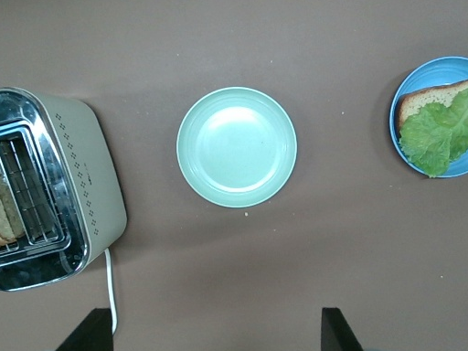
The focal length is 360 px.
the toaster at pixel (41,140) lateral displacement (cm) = left by 23
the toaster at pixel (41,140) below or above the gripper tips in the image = above
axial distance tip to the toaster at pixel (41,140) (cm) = 27
